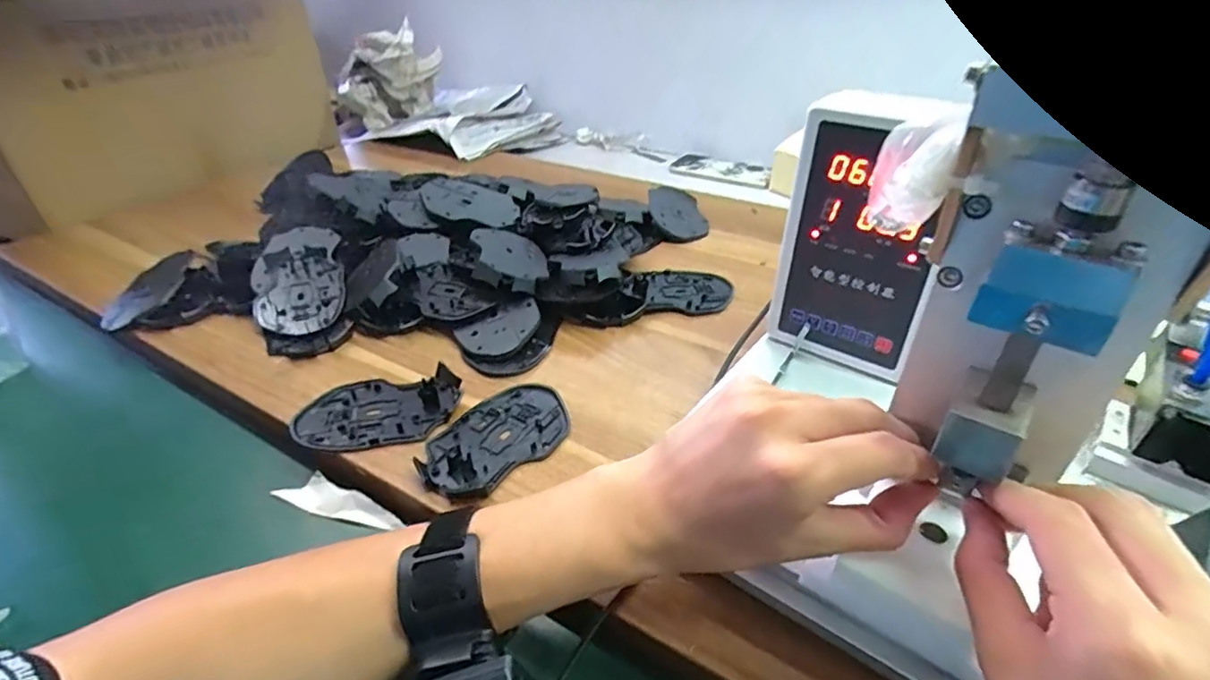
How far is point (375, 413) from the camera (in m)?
0.412
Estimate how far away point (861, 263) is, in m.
0.370
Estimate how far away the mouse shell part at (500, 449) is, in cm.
39.7
